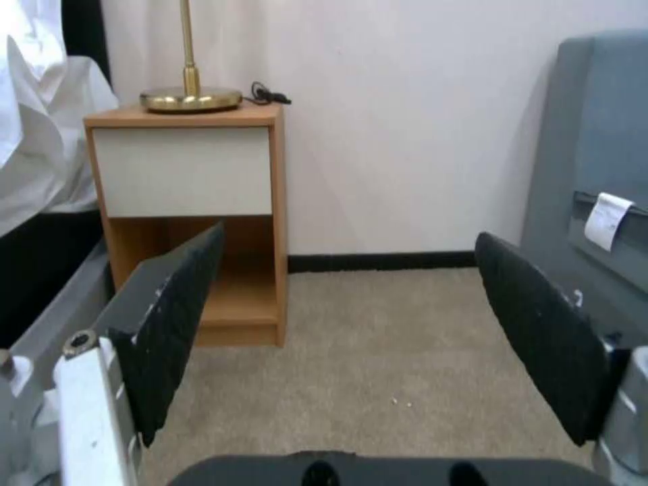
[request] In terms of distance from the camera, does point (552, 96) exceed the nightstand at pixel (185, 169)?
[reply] yes
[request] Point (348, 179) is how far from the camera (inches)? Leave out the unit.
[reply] 42.2
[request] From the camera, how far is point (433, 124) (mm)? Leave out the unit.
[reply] 1038
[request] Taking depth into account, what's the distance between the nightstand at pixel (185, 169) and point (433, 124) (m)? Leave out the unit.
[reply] 0.745
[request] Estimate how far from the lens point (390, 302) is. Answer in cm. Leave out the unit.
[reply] 100.7
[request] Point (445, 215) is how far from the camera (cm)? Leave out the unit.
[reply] 112.0
